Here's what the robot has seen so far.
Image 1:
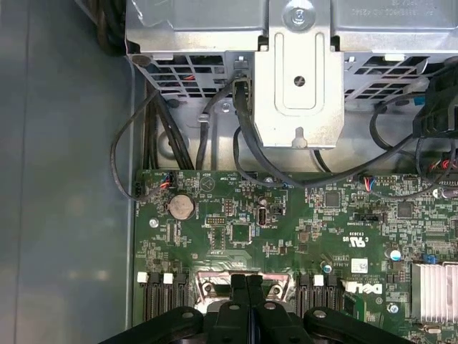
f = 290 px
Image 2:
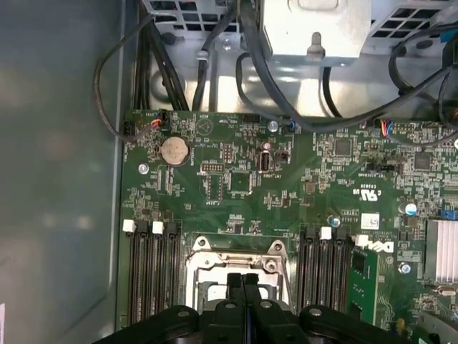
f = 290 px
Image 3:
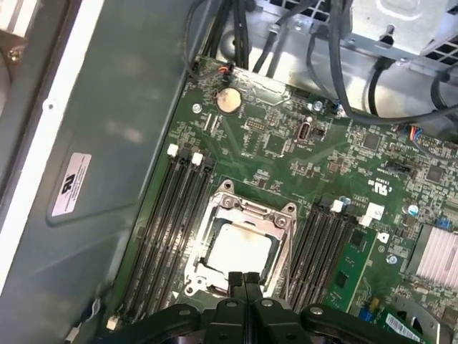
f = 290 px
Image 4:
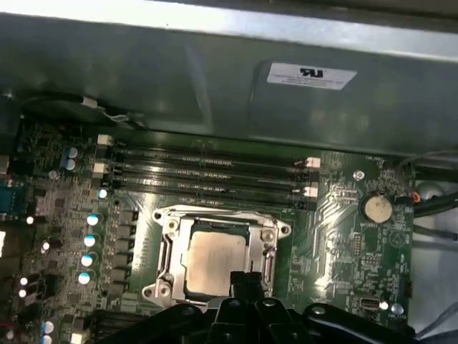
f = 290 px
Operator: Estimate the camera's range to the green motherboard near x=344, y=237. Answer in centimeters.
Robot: 20.9
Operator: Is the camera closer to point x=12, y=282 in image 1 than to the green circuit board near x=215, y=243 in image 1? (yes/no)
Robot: Yes
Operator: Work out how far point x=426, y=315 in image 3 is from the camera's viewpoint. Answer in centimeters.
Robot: 17.9
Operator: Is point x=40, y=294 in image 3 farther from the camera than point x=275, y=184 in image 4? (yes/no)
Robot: No
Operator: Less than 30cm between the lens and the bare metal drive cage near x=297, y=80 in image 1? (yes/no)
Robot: Yes
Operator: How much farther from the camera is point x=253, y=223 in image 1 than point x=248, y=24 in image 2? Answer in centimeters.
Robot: 9.3
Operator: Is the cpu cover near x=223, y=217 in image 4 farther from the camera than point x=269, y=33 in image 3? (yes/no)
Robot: No
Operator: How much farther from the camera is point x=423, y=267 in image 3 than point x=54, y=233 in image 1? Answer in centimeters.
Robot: 8.2
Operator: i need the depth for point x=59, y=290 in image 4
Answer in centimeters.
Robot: 20.4
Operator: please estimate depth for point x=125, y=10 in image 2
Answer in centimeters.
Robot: 20.5
